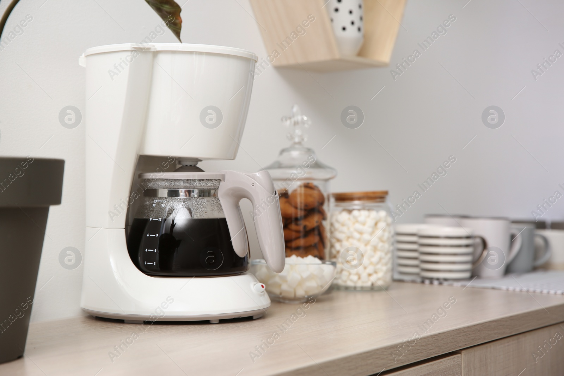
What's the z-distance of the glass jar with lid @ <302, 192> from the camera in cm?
Approximately 107.0cm.
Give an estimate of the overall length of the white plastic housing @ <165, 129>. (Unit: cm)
Approximately 30.8cm.
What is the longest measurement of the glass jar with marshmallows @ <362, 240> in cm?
Approximately 13.6cm.
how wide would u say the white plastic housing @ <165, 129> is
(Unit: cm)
Approximately 16.4cm.
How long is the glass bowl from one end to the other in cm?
Approximately 9.6cm.
